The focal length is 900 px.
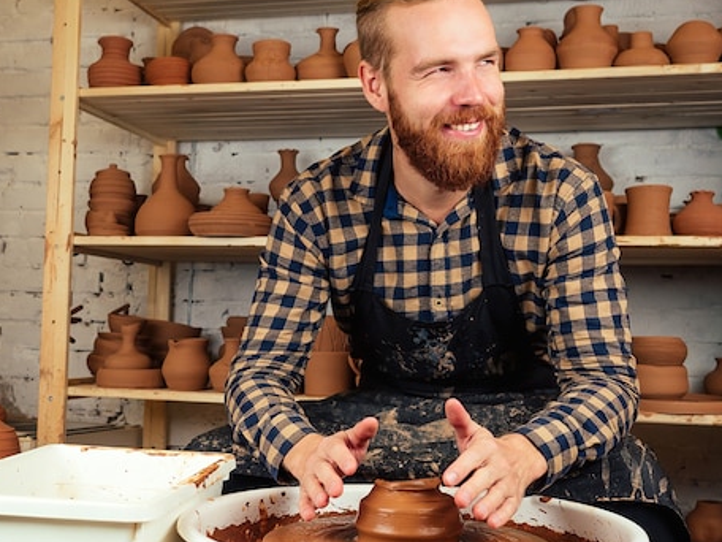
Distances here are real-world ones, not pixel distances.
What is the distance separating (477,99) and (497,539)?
97cm

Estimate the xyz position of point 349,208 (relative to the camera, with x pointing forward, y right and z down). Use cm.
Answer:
(216, -3, -15)

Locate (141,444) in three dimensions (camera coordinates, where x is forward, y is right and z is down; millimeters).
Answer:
(3878, -952, 753)

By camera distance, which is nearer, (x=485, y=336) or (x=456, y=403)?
(x=456, y=403)

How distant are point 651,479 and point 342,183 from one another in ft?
3.19

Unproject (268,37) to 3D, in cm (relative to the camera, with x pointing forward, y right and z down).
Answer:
(390, -40, -102)

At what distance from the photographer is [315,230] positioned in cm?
216

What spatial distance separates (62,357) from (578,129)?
2.17 meters

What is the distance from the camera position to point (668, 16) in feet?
11.7

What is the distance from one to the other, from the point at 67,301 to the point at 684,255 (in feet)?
7.31

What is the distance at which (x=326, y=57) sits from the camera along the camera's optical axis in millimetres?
3219

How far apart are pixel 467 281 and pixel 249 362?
1.76 feet

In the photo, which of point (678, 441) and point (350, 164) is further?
point (678, 441)

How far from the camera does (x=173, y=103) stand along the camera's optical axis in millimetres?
3388

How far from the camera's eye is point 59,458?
5.09 ft

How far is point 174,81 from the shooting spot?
3303mm

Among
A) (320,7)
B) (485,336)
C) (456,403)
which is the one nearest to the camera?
(456,403)

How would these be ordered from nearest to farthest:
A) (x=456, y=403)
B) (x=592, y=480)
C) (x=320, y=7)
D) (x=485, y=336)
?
(x=456, y=403) < (x=592, y=480) < (x=485, y=336) < (x=320, y=7)

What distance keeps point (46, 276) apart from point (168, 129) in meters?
0.91

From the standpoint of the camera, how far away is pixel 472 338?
2.07 m

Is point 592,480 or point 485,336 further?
point 485,336

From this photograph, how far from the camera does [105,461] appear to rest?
1545 millimetres

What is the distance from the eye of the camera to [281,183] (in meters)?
3.41
